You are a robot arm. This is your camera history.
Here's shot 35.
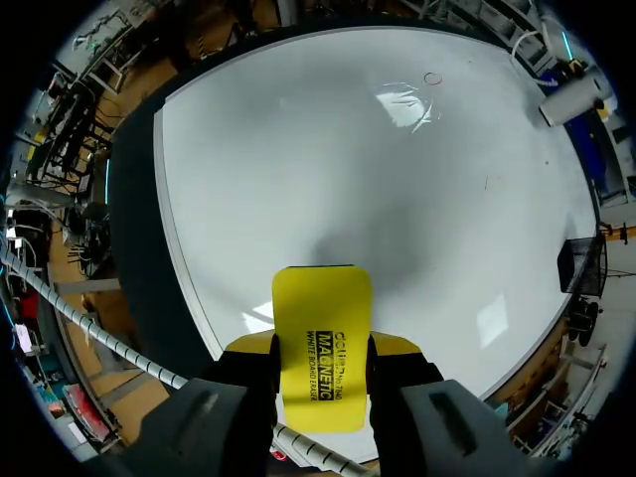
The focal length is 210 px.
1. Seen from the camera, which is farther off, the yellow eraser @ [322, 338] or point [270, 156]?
point [270, 156]
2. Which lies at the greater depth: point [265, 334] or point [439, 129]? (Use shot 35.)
point [439, 129]
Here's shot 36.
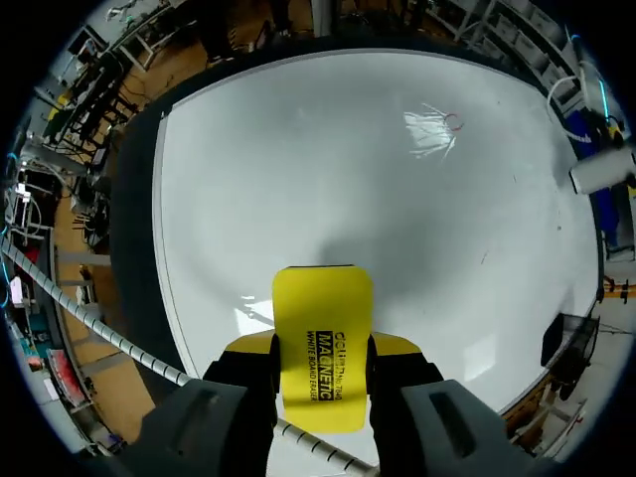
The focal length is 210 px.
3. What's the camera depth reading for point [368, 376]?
0.083 m
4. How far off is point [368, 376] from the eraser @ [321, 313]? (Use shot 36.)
0.039 m
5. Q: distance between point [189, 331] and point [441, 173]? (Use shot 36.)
0.310 m
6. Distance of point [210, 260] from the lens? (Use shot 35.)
0.177 m
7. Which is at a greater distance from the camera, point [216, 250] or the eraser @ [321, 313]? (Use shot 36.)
point [216, 250]
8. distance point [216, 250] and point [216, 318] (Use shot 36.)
0.066 m
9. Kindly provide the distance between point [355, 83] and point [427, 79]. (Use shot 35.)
0.109 m
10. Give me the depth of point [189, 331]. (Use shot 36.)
0.174 m
